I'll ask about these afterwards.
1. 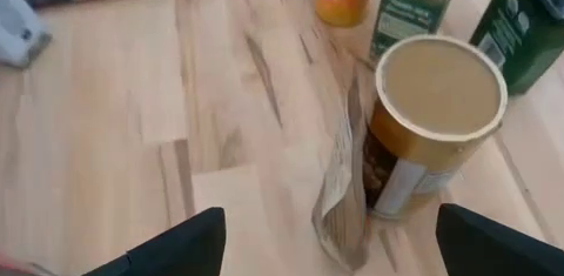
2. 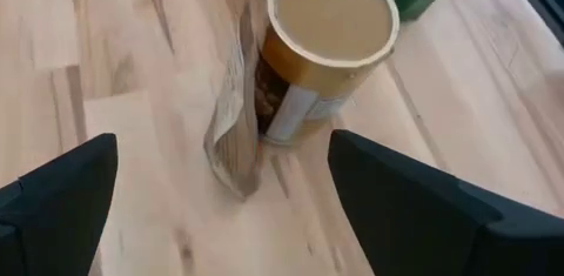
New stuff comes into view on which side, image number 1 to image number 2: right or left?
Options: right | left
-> right
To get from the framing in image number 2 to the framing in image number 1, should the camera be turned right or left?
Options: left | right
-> left
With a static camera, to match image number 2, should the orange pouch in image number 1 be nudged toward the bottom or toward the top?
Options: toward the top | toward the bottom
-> toward the top
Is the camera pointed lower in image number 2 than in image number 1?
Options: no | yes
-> yes
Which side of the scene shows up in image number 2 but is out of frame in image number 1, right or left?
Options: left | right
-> right
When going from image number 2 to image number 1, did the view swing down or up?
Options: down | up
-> up
